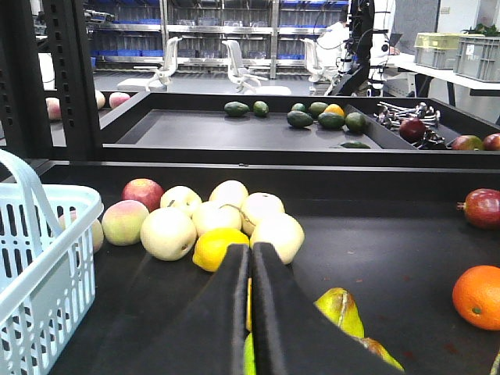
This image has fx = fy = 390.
For the fingertips to be even with the yellow-green pear @ (336, 304), the arm must advance 9.1 inches.
In the left-right direction, the yellow-green pear @ (336, 304) is displaced from the claw by 3.7 inches to the right.
